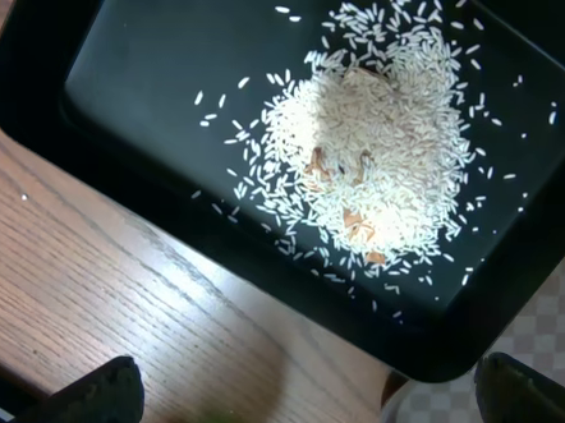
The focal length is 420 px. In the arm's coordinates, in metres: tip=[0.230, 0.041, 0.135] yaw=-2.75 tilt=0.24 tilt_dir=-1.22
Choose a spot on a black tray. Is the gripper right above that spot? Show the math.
Black tray: at (102, 65)
Where the gripper would land: (302, 236)
Gap right in the image ≈ -0.106 m
Gap up in the image ≈ 0.091 m
Image right, in the arm's axes = (cos(yaw), sin(yaw)) = (cos(-2.75), sin(-2.75)) = (-0.924, -0.382)
Image up, in the arm's axes = (-sin(yaw), cos(yaw)) = (0.382, -0.924)
Move = gap right · image right + gap up · image up = -0.106 · (-0.924, -0.382) + 0.091 · (0.382, -0.924) = (0.133, -0.044) m
Goal = tip + move = (0.230, 0.041) + (0.133, -0.044) = (0.363, -0.003) m
Length of the move = √(0.133² + (-0.044)²) = 0.140 m
Lined up (within 0.02 m)? 0.140 ≥ 0.02, so no
